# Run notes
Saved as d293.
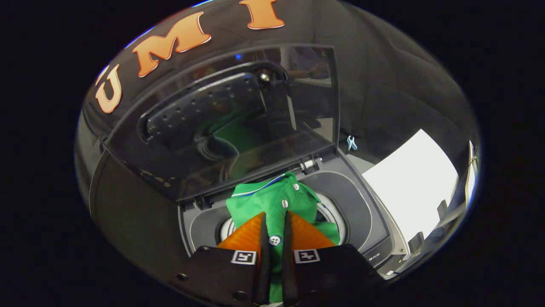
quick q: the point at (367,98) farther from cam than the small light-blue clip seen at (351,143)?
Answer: No.
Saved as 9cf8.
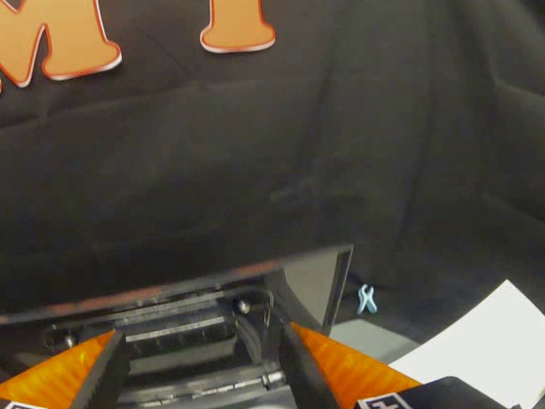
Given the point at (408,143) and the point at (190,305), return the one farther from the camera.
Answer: point at (408,143)
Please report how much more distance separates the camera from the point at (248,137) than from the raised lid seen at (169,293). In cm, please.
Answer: 46.2
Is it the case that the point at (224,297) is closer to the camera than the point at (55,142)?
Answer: Yes.
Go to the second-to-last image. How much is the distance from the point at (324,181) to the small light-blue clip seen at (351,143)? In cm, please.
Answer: 87.3
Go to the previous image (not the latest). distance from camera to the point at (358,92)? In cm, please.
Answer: 62.5
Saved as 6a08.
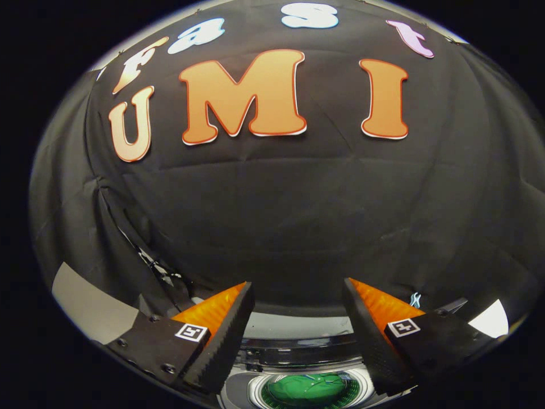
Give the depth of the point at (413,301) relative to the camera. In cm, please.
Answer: 75.1
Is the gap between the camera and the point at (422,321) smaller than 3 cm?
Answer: No.
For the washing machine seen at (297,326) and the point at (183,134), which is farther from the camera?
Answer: washing machine seen at (297,326)
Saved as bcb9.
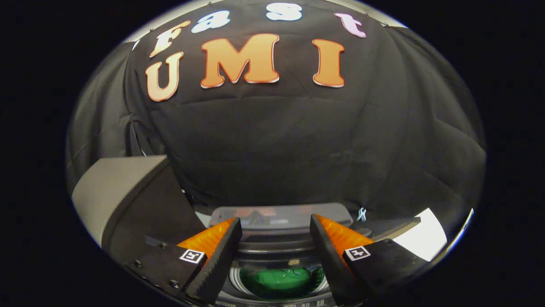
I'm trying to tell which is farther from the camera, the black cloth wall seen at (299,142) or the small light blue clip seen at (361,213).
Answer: small light blue clip
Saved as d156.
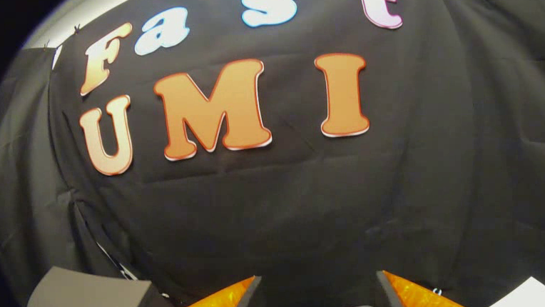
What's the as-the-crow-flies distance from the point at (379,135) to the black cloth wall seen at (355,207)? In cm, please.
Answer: 29.7
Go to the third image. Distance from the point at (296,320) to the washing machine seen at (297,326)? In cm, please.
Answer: 5.7
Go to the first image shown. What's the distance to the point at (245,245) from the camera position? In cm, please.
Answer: 7.8
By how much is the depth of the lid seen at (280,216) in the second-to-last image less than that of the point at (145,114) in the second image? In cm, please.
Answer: 25.5
